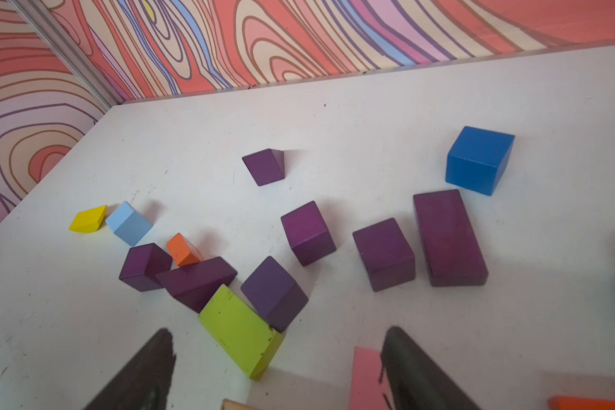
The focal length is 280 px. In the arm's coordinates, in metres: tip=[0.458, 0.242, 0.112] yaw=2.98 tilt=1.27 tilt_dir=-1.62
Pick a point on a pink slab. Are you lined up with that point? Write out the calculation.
Pink slab: pixel (366, 389)
Where the gripper would land if it went straight down: (338, 403)
Error right in the picture ~ 0.019 m
Error up in the picture ~ -0.001 m
Picture right, in the arm's axes = (cos(yaw), sin(yaw)) = (cos(2.98), sin(2.98)) = (-0.987, 0.161)
Picture up, in the arm's axes = (-sin(yaw), cos(yaw)) = (-0.161, -0.987)
Move = error right * picture right + error up * picture up = 0.019 * (-0.987, 0.161) + (-0.001) * (-0.161, -0.987) = (-0.019, 0.004) m
Target = tip + move = (0.458, 0.242) + (-0.019, 0.004) = (0.439, 0.246) m
Length of the move = sqrt((-0.019)**2 + 0.004**2) = 0.019 m
Lined up (within 0.02 m)? 0.019 < 0.02, so yes
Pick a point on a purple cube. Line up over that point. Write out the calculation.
Purple cube: pixel (274, 292)
Where the gripper would land if it went straight down: (338, 403)
Error right in the picture ~ -0.029 m
Error up in the picture ~ 0.052 m
Picture right, in the arm's axes = (cos(yaw), sin(yaw)) = (cos(2.98), sin(2.98)) = (-0.987, 0.161)
Picture up, in the arm's axes = (-sin(yaw), cos(yaw)) = (-0.161, -0.987)
Move = error right * picture right + error up * picture up = -0.029 * (-0.987, 0.161) + 0.052 * (-0.161, -0.987) = (0.020, -0.056) m
Target = tip + move = (0.458, 0.242) + (0.020, -0.056) = (0.478, 0.186) m
Length of the move = sqrt(0.020**2 + (-0.056)**2) = 0.059 m
Lined up already (within 0.02 m)? 0.059 >= 0.02, so no
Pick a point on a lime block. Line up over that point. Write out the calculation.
Lime block: pixel (241, 331)
Where the gripper would land if it went straight down: (338, 403)
Error right in the picture ~ -0.060 m
Error up in the picture ~ 0.038 m
Picture right, in the arm's axes = (cos(yaw), sin(yaw)) = (cos(2.98), sin(2.98)) = (-0.987, 0.161)
Picture up, in the arm's axes = (-sin(yaw), cos(yaw)) = (-0.161, -0.987)
Move = error right * picture right + error up * picture up = -0.060 * (-0.987, 0.161) + 0.038 * (-0.161, -0.987) = (0.053, -0.047) m
Target = tip + move = (0.458, 0.242) + (0.053, -0.047) = (0.511, 0.195) m
Length of the move = sqrt(0.053**2 + (-0.047)**2) = 0.071 m
Lined up already (within 0.02 m)? 0.071 >= 0.02, so no
